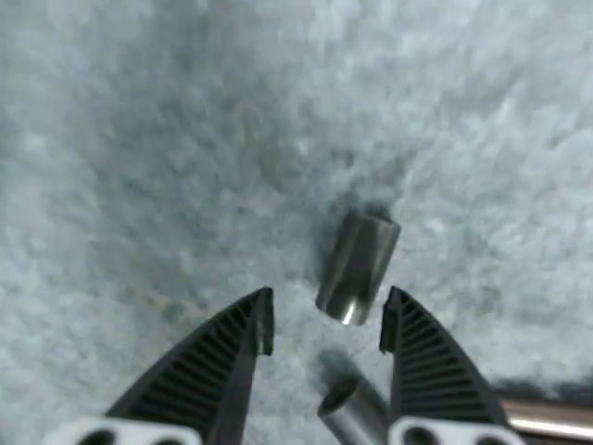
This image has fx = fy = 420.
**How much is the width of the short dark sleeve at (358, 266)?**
2.0 centimeters

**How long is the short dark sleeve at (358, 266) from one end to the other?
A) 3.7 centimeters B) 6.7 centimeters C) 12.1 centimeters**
A)

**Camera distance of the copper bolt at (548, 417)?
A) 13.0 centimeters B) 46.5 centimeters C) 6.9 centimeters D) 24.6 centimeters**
A)

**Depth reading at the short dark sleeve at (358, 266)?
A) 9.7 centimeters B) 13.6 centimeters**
B)

